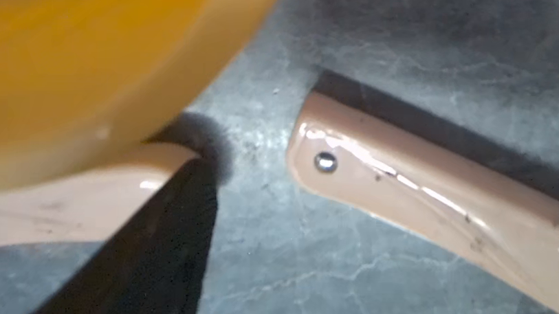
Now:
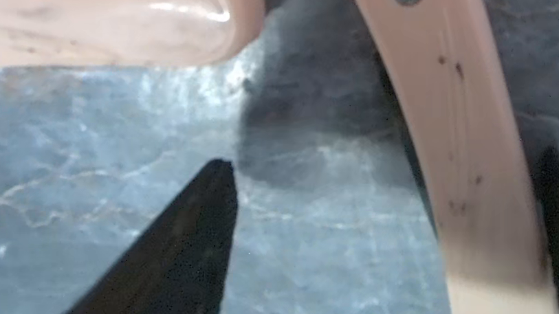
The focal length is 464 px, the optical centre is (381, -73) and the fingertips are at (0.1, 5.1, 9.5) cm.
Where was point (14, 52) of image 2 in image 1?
[36, 233]
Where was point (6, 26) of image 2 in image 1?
[32, 215]
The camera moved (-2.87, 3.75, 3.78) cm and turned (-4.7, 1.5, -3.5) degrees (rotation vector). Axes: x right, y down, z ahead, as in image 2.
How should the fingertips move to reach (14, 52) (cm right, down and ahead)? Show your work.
Match in image 1: (36, 233)
Lens distortion: small, but non-square pixels can throw off triangulation
Depth by eye ≈ 8.9 cm
Right of the camera ≈ -7.1 cm
Down from the camera ≈ 2.2 cm
From the fingertips = (right, down, depth) - fingertips = (-7.1, 2.2, 8.9) - (0.1, 5.1, 9.5) = (-7.2, -2.9, -0.6) cm
If I closed now, would that point be between the fingertips? no
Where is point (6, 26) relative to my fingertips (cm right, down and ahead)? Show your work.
Match in image 1: (32, 215)
Lens distortion: small, but non-square pixels can throw off triangulation
Depth by eye ≈ 8.7 cm
Right of the camera ≈ -7.1 cm
Down from the camera ≈ 1.7 cm
From the fingertips = (right, down, depth) - fingertips = (-7.1, 1.7, 8.7) - (0.1, 5.1, 9.5) = (-7.2, -3.4, -0.8) cm
If I closed now, would that point be between the fingertips? no
